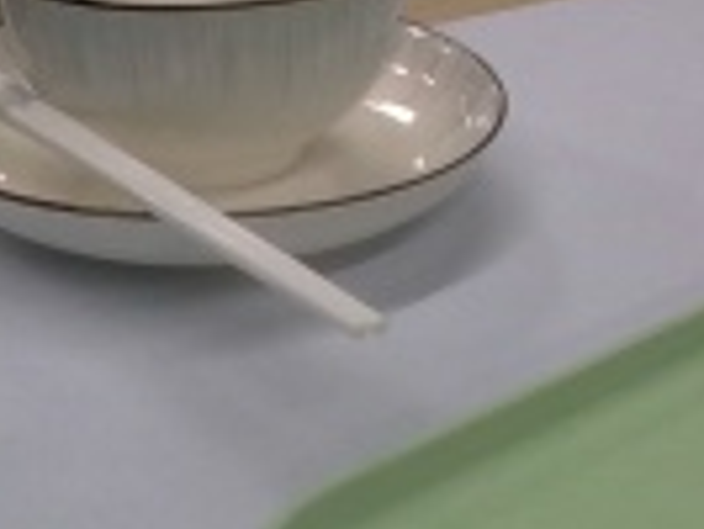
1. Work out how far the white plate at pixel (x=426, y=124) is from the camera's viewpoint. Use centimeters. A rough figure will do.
Approximately 37 centimeters.
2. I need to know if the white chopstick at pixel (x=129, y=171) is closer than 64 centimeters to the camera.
yes
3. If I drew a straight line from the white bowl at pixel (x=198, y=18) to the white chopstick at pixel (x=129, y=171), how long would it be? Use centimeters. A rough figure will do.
Close to 4 centimeters.
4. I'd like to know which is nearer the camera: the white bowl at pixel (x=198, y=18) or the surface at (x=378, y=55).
The white bowl at pixel (x=198, y=18).
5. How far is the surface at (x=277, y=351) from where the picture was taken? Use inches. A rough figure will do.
11 inches.
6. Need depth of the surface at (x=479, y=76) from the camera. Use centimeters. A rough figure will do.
About 37 centimeters from the camera.
